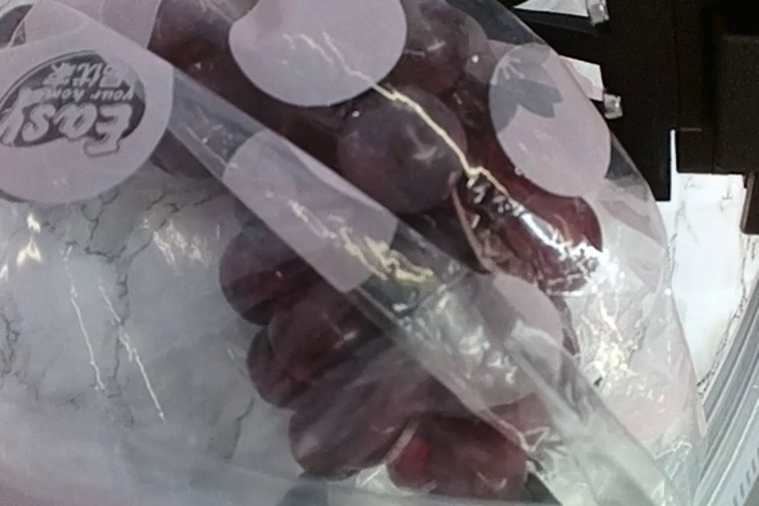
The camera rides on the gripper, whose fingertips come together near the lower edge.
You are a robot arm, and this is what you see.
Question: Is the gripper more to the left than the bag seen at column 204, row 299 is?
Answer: No

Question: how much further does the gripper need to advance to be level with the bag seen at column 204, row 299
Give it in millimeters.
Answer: About 29 mm

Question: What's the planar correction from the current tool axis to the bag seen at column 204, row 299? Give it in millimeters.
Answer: Left: 54 mm / up: 33 mm

